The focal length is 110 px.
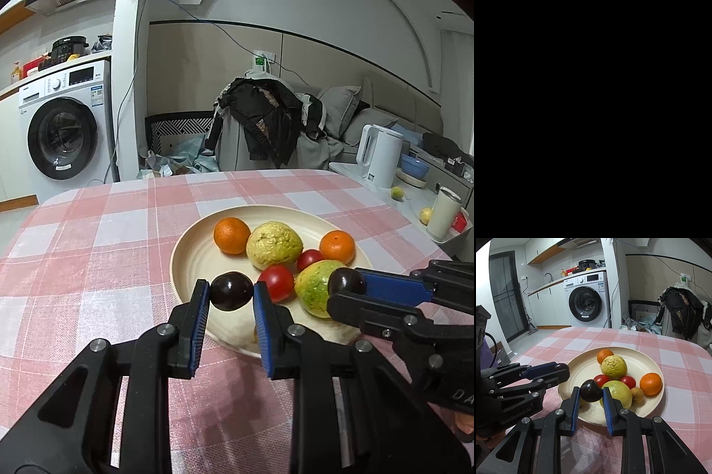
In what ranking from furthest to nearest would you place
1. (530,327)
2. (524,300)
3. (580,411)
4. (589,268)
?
(530,327), (524,300), (589,268), (580,411)

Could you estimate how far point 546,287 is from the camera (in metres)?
1.69

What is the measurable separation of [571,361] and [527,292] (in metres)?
2.84

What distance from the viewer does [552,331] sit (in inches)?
83.64

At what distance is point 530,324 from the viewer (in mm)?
2373

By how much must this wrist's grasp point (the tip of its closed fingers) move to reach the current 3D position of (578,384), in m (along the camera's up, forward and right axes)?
(-0.011, 0.090, -0.028)

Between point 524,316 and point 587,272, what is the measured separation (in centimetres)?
188.9

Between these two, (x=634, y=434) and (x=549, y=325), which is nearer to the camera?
(x=634, y=434)

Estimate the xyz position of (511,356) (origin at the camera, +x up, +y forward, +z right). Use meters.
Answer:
(0.015, 1.333, -1.237)

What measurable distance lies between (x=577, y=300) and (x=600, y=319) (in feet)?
1.51

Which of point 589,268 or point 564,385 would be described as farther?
point 589,268

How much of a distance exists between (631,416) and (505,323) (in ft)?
8.82

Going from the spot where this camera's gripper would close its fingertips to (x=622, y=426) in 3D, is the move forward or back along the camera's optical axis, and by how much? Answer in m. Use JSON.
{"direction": "back", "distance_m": 0.061}

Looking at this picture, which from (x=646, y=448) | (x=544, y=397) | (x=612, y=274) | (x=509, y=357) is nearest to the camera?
(x=646, y=448)

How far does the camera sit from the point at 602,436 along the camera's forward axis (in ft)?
0.41

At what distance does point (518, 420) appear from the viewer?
6.8 cm

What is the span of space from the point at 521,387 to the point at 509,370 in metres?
0.06

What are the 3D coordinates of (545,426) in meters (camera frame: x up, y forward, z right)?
(-0.047, 0.058, -0.032)

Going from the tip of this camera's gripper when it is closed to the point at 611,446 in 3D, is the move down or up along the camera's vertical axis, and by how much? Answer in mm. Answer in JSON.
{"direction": "down", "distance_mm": 74}

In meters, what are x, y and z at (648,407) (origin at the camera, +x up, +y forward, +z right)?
(-0.076, 0.141, 0.084)

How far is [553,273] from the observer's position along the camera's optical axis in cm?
202.1

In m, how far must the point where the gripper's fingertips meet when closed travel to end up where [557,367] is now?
0.07

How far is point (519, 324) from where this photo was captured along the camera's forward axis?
2113mm

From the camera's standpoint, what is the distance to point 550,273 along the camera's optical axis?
204.1 cm

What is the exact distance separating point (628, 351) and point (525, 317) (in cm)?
277.0

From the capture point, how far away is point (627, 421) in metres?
0.07
